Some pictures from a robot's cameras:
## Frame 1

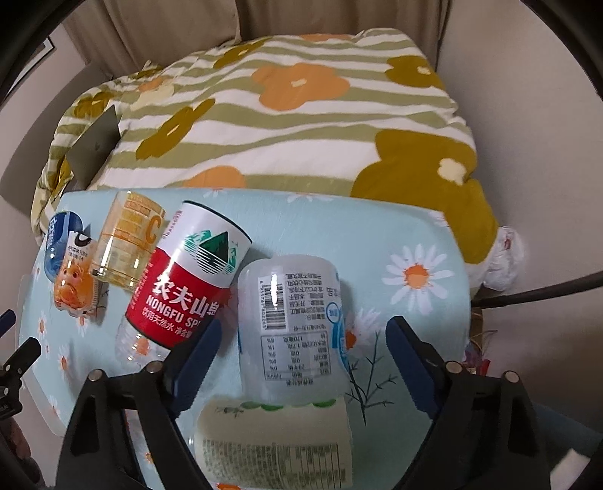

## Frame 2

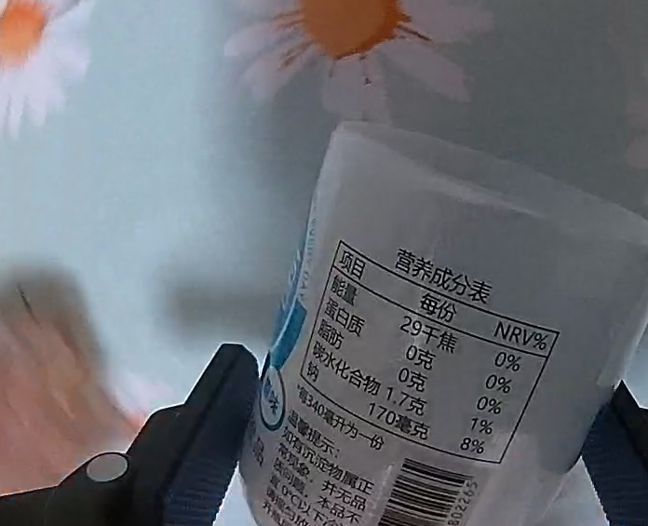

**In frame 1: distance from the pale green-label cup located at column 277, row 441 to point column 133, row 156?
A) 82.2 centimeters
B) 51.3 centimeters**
A) 82.2 centimeters

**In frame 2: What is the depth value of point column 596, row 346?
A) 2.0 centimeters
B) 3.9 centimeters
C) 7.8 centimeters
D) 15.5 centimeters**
C) 7.8 centimeters

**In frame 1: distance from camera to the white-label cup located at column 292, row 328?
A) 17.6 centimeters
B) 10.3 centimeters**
B) 10.3 centimeters

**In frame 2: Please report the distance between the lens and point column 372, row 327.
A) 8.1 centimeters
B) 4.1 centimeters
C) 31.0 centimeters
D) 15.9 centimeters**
A) 8.1 centimeters

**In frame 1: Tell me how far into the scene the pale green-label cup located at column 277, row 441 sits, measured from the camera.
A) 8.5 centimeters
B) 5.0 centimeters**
A) 8.5 centimeters

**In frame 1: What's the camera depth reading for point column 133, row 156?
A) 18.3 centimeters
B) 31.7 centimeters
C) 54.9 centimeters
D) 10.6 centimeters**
C) 54.9 centimeters

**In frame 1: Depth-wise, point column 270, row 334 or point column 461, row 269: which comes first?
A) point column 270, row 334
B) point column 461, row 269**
A) point column 270, row 334

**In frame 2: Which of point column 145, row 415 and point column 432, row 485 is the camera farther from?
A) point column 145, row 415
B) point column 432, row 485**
A) point column 145, row 415

